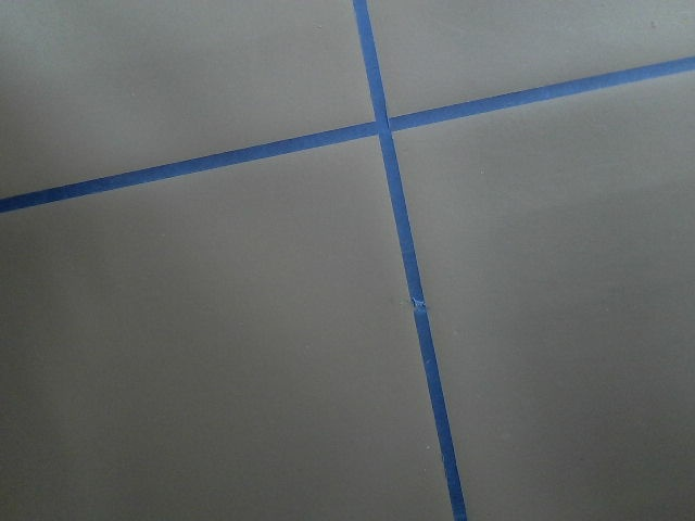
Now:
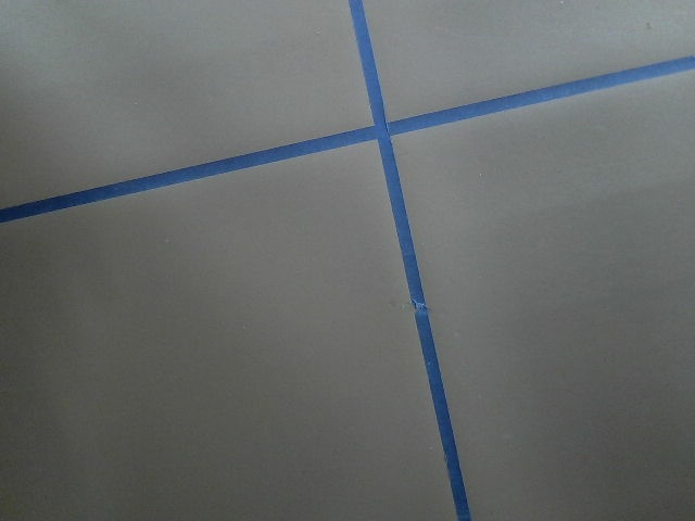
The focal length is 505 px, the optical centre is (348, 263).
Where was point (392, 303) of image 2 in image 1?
[391, 301]
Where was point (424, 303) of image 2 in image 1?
[423, 301]
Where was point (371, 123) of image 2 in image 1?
[372, 118]
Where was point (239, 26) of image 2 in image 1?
[240, 18]
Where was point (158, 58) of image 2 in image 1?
[157, 49]
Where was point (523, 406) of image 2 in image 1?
[522, 406]
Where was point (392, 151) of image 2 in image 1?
[393, 147]
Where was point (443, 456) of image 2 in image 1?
[440, 456]
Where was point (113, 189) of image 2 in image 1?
[109, 181]
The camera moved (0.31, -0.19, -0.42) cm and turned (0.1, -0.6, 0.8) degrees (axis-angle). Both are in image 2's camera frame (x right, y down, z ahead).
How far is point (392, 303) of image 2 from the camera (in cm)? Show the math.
Match in image 1: (391, 301)
Lens distortion: small
Without the rotation = (391, 301) rotated by (-0.1, 0.6, -0.8) degrees = (397, 301)
Disparity in x = 397 - 392 = 5 px, too small to triangulate
Estimated depth ≈ 38.1 cm
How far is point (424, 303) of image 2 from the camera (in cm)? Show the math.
Match in image 1: (423, 301)
Lens distortion: small
Without the rotation = (423, 301) rotated by (-0.1, 0.6, -0.8) degrees = (429, 301)
Disparity in x = 429 - 424 = 5 px, too small to triangulate
Estimated depth ≈ 38.1 cm
